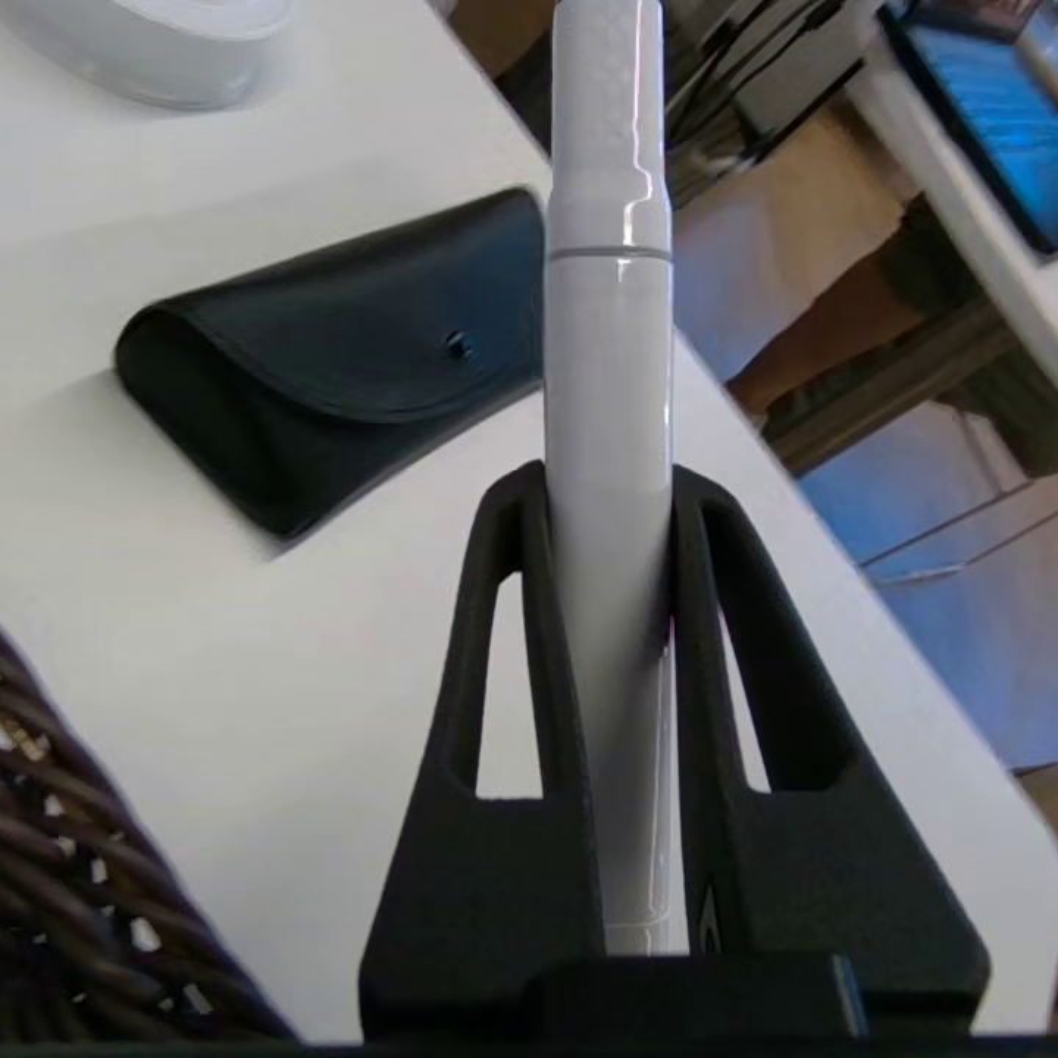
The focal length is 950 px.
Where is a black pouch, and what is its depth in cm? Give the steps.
Location: (310, 369)
Endpoints: (314, 251), (387, 475)
Apparent size = sqrt((387 - 314)^2 + (475 - 251)^2) = 236 px
Physical size: about 7.3 cm
Depth = focal length * physical size / apparent size = 950 * 7.3 / 236 = 29.4 cm
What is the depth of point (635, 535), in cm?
11.5
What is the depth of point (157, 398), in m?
0.266
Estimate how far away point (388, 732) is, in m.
0.269
